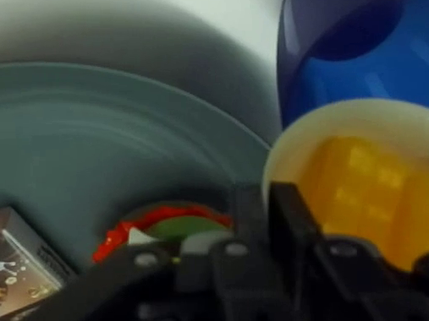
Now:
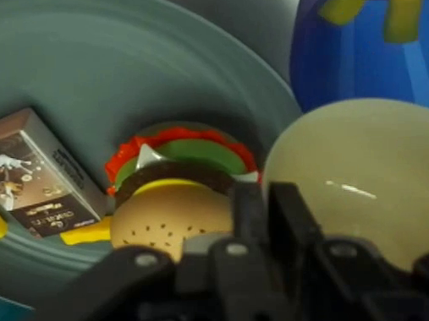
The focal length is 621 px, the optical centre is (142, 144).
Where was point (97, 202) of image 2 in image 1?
hidden
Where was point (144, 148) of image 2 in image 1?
[132, 231]
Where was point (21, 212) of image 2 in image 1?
[5, 319]
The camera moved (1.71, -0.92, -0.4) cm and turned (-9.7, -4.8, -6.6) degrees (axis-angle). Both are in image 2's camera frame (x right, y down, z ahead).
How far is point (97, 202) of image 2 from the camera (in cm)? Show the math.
In image 1: hidden, so can't triangulate
Depth by eye ≈ 33.9 cm
